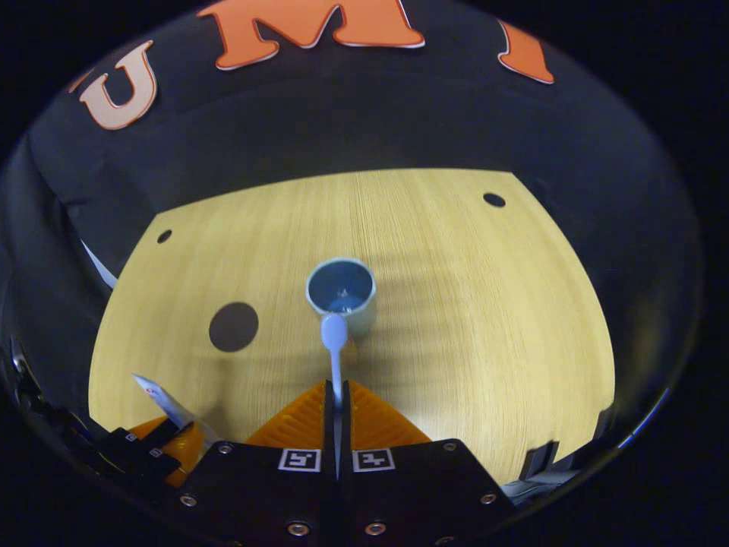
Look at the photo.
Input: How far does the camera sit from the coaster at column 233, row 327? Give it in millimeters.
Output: The coaster at column 233, row 327 sits 321 mm from the camera.
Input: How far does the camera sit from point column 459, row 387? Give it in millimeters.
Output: Point column 459, row 387 sits 253 mm from the camera.
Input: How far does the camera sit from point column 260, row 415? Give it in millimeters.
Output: Point column 260, row 415 sits 235 mm from the camera.
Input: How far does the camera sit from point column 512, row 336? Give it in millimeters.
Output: Point column 512, row 336 sits 292 mm from the camera.
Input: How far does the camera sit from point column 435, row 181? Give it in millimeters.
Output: Point column 435, row 181 sits 522 mm from the camera.
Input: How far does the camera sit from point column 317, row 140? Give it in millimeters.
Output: Point column 317, row 140 sits 455 mm from the camera.
